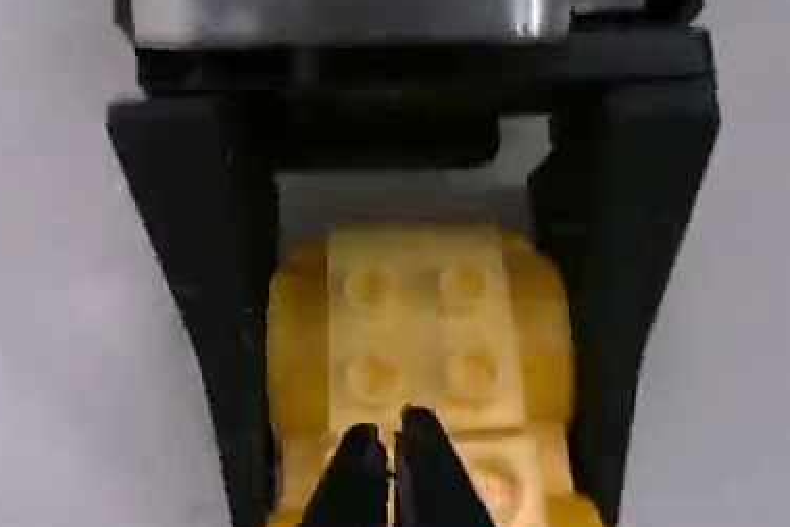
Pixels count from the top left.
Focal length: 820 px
Along the gripper's pointing direction, the paler yellow block lies ahead of the fingertips by four centimetres.
In the left-right direction, the paler yellow block is displaced from the claw by one centimetre to the right.
